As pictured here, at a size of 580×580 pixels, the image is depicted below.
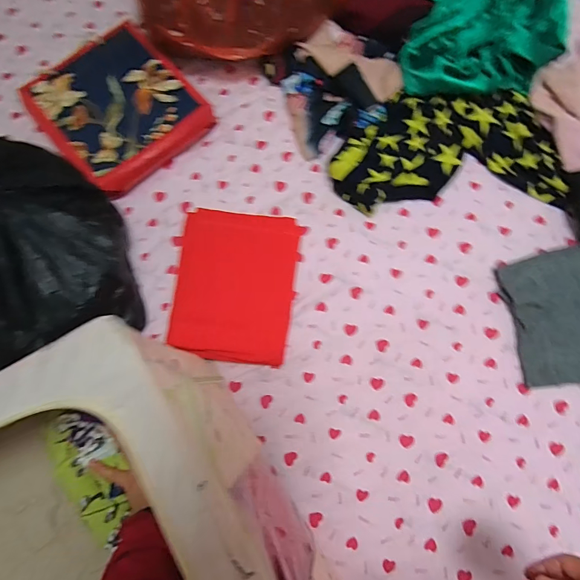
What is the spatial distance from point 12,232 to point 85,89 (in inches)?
14.04

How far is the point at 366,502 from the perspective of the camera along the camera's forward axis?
570 mm

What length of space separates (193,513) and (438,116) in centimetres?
72.3

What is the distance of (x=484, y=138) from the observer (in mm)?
676

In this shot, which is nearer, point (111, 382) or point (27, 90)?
point (111, 382)

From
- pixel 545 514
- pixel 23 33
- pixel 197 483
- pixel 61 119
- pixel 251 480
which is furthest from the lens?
pixel 23 33

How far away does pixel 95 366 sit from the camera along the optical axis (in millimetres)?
315

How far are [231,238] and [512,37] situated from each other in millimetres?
595

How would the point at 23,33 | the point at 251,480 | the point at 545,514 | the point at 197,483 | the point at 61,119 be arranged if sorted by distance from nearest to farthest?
the point at 197,483 < the point at 251,480 < the point at 545,514 < the point at 61,119 < the point at 23,33

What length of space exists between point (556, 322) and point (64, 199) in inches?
31.64

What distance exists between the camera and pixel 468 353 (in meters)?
0.621

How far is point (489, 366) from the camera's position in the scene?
615 millimetres

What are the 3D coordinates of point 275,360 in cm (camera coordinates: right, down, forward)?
(-2.4, 11.8, 62.4)

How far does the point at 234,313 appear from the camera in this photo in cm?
63.2

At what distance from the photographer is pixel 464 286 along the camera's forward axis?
64.7 cm

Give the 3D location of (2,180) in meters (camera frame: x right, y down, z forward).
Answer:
(-0.416, -0.159, 0.537)

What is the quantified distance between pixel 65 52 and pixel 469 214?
86.6cm

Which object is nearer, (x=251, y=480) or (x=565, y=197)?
(x=251, y=480)

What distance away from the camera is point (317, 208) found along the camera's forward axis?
2.217 ft

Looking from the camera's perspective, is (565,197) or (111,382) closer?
(111,382)

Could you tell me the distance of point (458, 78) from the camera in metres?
0.649

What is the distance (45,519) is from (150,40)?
81.9cm

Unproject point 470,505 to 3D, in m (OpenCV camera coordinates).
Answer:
(0.275, 0.328, 0.565)
